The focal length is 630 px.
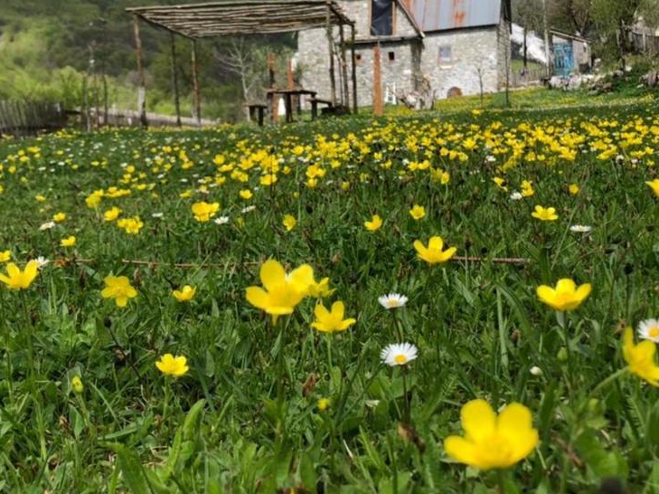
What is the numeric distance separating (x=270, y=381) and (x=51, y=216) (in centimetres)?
297

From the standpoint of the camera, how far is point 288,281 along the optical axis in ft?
3.20

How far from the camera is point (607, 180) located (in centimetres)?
317

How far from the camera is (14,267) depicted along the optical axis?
1420 millimetres

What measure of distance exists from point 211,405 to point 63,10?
269 feet

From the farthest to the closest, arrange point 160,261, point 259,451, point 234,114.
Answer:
point 234,114 → point 160,261 → point 259,451

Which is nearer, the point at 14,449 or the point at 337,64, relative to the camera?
the point at 14,449

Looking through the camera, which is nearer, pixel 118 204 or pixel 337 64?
pixel 118 204

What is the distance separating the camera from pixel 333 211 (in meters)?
2.85

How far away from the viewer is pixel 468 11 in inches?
1298

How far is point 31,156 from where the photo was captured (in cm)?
724

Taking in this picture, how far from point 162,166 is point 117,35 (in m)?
72.1

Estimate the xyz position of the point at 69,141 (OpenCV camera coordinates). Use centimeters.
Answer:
(-392, -160, 956)

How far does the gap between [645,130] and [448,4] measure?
31959 millimetres

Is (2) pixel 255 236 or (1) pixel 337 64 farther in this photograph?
(1) pixel 337 64

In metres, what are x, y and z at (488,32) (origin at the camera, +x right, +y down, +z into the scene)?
(8.40, -11.33, 32.62)

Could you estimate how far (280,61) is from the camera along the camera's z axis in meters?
50.4

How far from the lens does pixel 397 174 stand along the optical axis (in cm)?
355

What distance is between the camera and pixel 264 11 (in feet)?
54.0

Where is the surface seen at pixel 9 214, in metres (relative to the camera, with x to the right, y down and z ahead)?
(-2.06, -0.21, 4.12)

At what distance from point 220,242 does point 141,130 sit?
10714 millimetres

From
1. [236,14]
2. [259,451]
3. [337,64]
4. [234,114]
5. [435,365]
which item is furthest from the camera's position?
[234,114]

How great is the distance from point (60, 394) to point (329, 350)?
2.15 ft
